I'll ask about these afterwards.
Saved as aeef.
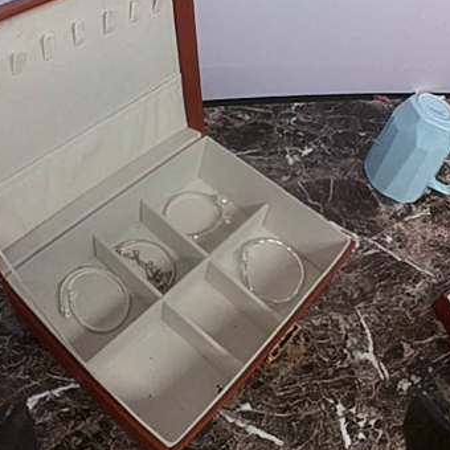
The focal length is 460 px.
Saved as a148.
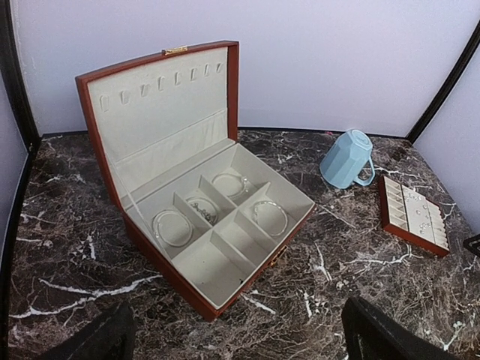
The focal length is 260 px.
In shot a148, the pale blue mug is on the right.
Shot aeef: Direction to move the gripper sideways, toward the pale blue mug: right.
